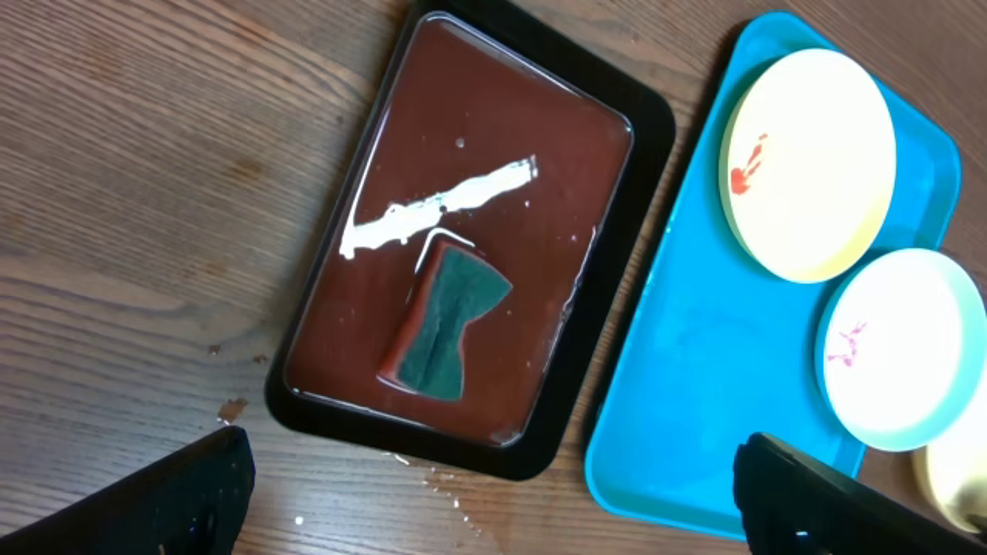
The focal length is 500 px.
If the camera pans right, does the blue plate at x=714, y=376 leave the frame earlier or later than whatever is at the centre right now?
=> later
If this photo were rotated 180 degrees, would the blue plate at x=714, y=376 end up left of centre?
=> yes
